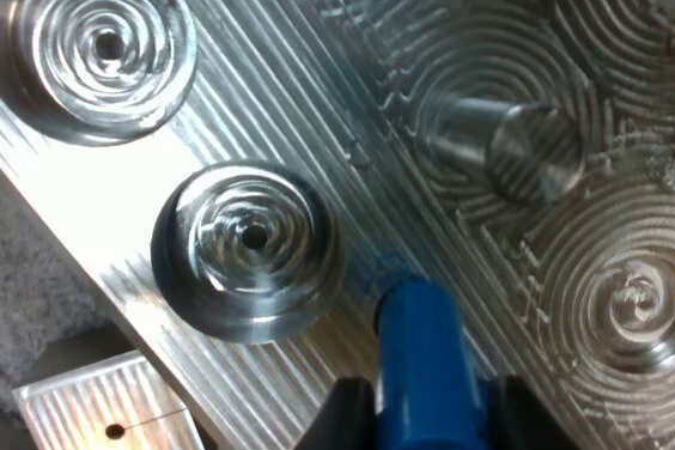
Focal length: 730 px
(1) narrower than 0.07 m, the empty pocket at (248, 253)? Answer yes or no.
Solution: Yes.
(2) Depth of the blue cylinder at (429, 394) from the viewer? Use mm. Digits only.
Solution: 100
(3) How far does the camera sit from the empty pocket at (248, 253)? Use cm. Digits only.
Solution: 16
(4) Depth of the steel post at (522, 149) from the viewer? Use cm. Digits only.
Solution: 12
